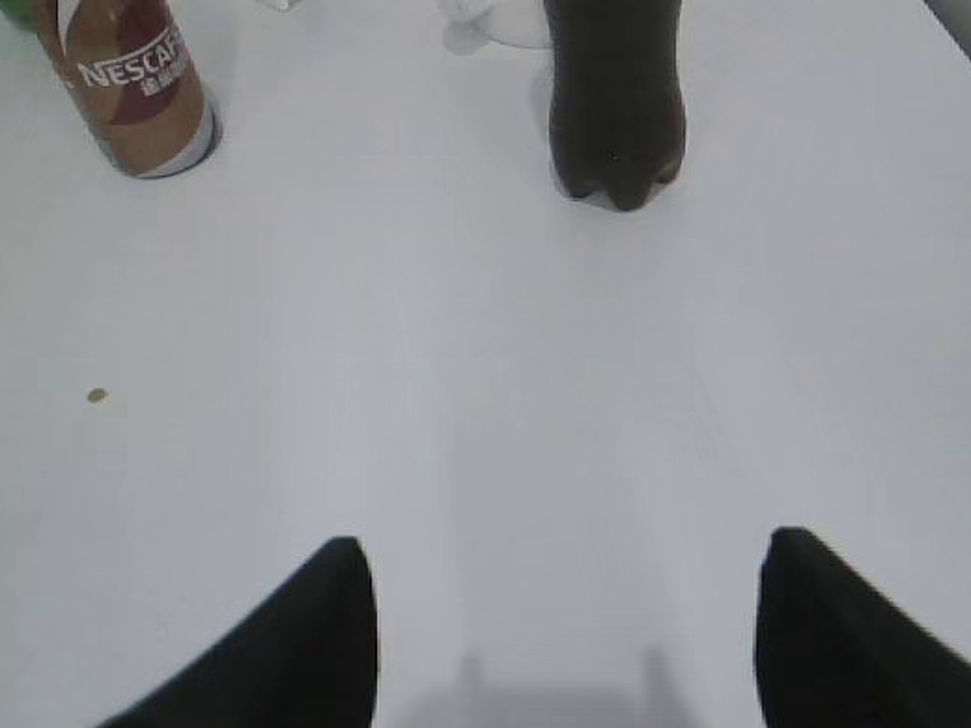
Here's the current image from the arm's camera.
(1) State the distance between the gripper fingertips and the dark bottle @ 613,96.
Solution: ~11 inches
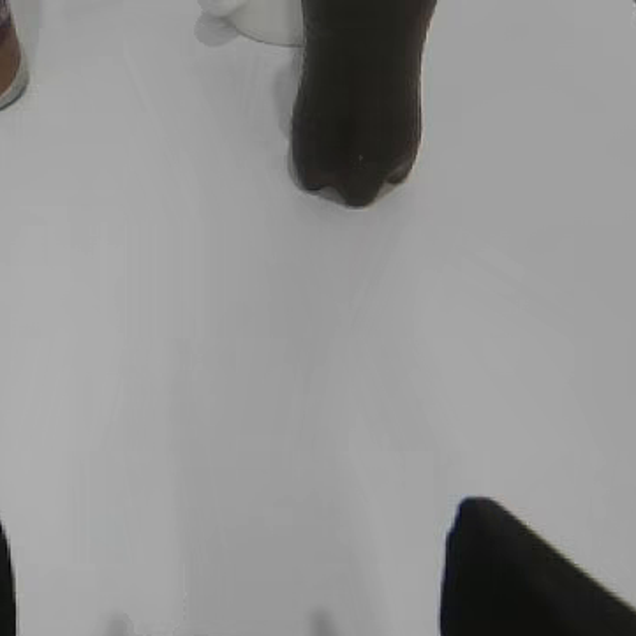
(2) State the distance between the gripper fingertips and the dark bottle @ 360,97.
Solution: ~11 inches
